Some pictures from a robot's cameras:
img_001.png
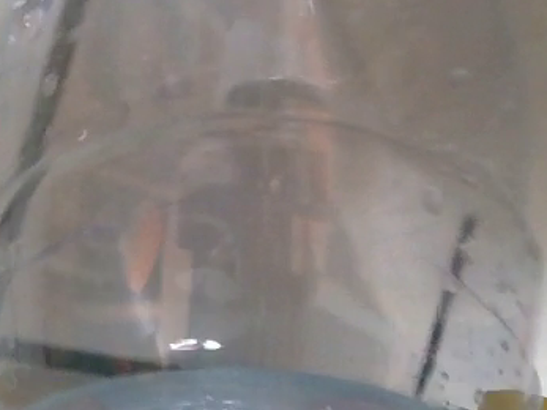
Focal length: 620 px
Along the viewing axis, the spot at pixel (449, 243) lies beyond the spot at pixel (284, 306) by 2.5 cm.
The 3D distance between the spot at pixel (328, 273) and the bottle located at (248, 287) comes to 1.9 cm.
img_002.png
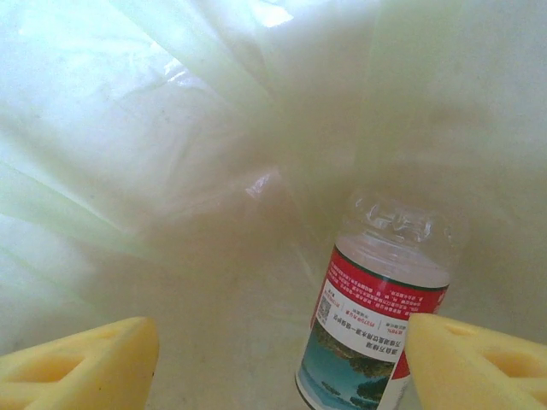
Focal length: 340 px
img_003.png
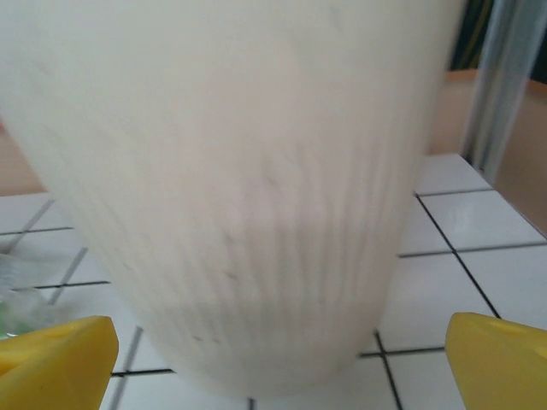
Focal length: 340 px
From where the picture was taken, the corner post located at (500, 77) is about 42.3 cm away.
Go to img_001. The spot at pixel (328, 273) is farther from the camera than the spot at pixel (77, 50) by 2.6 cm.
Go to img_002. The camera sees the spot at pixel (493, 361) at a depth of 6.9 cm.
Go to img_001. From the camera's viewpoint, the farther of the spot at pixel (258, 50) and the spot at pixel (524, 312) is the spot at pixel (524, 312).
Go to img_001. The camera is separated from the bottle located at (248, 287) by 11.8 cm.
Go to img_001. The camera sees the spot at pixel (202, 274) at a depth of 11.3 cm.
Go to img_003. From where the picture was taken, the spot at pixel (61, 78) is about 9.6 cm away.
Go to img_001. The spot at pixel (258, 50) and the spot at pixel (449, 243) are 6.4 cm apart.
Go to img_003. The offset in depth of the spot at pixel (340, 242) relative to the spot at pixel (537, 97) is -25.4 cm.
